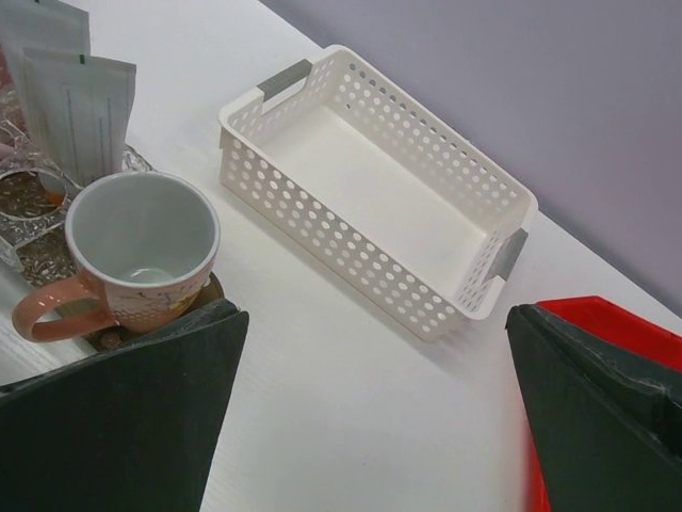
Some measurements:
Operator: how wide the white perforated basket is (mm)?
Robot: 297 millimeters
Operator: Could you estimate how far the brown coaster at <112, 333> is from the camera (mm)?
Robot: 325 millimeters
Operator: Which is the more distant of the white perforated basket and the pink handle at <68, 290>?
Robot: the white perforated basket
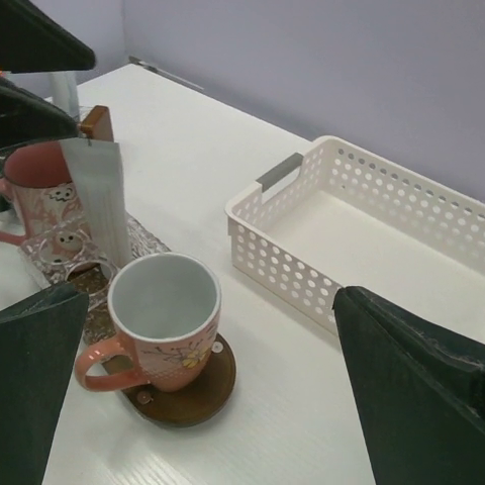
Operator: how wide the pink mug at <165, 287> is (mm)?
Robot: 81 millimeters
Operator: Could you estimate how far the pink mug at <165, 287> is from the camera (mm)?
Robot: 352 millimeters
